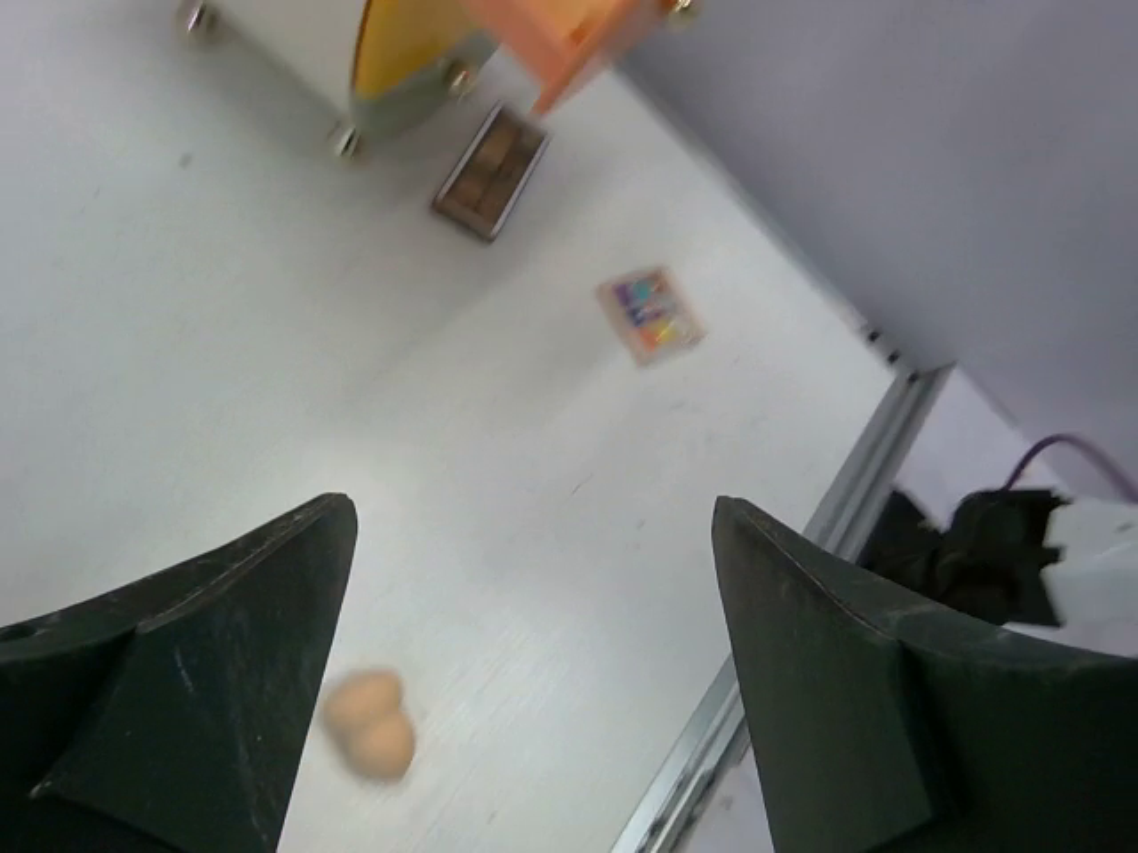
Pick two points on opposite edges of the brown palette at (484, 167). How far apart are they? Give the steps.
Actual size ~ 5.0 cm
Edge pixels: (464, 155), (521, 191)
Apparent size = sqrt((521 - 464)**2 + (191 - 155)**2) = 67 px
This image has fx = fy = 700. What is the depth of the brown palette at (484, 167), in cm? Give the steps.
Distance = focal length * actual size / apparent size = 700 * 5.0 / 67 = 52.2 cm
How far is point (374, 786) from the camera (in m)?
0.36
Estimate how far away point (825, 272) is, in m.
0.72
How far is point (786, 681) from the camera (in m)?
0.10
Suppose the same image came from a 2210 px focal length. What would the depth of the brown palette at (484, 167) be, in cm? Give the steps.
Distance = focal length * actual size / apparent size = 2210 * 5.0 / 67 = 164.9 cm
